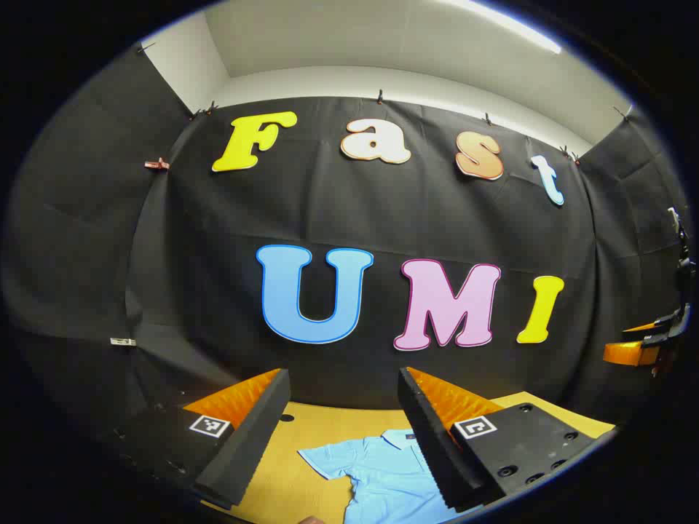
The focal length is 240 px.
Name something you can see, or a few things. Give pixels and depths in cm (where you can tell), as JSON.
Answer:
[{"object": "light blue short-sleeved shirt", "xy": [383, 477]}, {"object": "wooden table", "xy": [310, 426], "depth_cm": 56.8}]

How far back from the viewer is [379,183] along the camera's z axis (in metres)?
0.694

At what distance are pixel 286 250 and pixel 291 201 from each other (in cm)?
17.2

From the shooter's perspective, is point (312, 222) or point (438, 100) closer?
point (312, 222)

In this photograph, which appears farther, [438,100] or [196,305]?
[438,100]

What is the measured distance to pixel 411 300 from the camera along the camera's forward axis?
0.662 metres

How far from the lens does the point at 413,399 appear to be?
101 millimetres

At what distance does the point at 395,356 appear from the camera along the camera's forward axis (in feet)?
2.177

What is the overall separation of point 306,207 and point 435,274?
1.463 feet

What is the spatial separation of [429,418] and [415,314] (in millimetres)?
614

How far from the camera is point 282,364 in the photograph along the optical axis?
0.654 metres

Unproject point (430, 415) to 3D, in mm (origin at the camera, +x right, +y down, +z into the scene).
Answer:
(35, 76, 78)

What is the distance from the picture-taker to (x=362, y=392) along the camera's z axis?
0.670 metres

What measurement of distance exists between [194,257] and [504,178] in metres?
1.145

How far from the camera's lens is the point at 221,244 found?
64.7cm

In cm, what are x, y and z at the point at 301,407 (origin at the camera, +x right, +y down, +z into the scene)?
(-17.5, 59.5, 68.9)

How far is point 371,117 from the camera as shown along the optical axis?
0.767 metres
